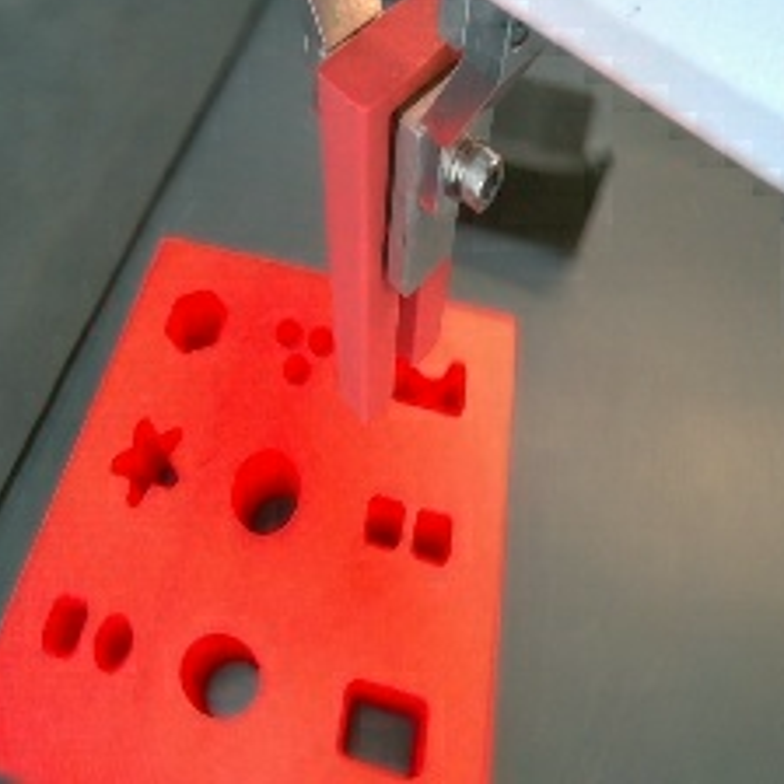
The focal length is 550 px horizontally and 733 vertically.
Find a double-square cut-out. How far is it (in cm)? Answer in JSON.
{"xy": [407, 530], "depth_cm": 27.7}
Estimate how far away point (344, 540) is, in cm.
27.5
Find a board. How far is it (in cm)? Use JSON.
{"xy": [124, 593], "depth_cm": 26.4}
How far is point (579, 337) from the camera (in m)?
0.386
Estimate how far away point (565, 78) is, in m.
0.508
